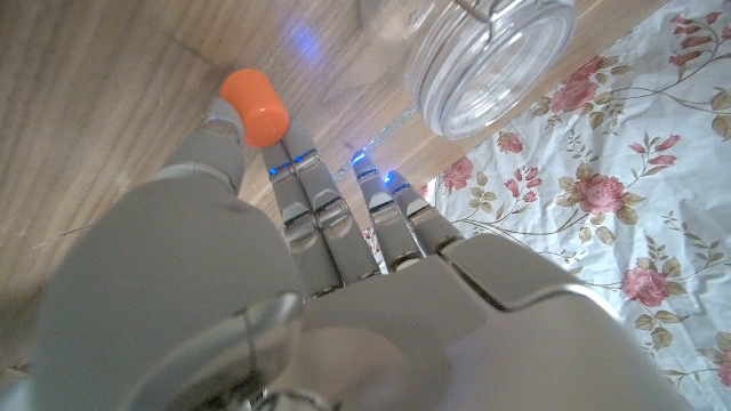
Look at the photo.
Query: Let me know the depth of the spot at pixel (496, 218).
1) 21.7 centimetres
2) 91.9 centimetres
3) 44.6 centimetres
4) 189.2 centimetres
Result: 3)
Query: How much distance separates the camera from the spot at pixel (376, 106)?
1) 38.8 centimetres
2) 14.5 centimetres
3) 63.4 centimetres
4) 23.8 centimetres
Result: 4)
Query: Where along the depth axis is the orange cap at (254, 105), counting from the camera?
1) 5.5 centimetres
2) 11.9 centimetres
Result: 2)
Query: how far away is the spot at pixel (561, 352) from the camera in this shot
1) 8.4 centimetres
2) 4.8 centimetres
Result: 2)
